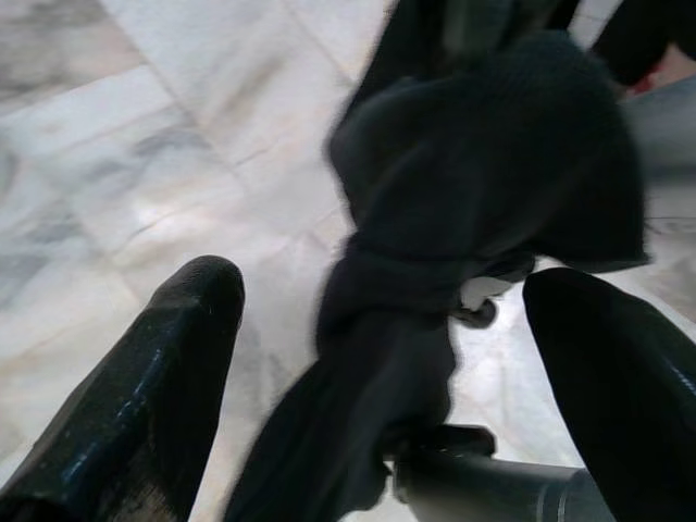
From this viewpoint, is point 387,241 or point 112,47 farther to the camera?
point 112,47

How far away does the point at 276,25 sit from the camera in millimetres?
941

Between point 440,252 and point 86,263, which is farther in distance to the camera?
point 86,263

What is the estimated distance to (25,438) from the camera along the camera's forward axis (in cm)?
69.4

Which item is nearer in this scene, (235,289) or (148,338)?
(148,338)

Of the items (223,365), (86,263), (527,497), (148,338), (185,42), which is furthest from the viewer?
(185,42)

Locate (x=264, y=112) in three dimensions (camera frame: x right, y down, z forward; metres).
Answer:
(-0.175, -0.299, 0.886)

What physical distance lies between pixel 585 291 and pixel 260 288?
2.413ft

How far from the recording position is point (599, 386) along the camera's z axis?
7.4cm

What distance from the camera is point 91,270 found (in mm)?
777

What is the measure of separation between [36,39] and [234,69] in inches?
15.93

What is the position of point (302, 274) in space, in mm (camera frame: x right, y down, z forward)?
(-89, 25, 802)

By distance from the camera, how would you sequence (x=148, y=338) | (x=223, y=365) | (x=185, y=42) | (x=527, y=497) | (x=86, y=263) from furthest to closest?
(x=185, y=42) → (x=86, y=263) → (x=527, y=497) → (x=223, y=365) → (x=148, y=338)

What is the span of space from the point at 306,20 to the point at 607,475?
105.1 centimetres

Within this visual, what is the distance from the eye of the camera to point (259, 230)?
0.819 m

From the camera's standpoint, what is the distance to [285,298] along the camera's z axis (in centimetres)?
78.6

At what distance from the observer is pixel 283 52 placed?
0.925 meters

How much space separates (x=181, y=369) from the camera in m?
0.065

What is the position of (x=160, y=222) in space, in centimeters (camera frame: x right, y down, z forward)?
(-35.3, -7.1, 81.0)

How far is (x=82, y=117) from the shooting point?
0.859 metres

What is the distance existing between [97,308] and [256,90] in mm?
514

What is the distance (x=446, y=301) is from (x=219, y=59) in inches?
37.41

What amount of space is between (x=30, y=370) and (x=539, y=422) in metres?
0.856
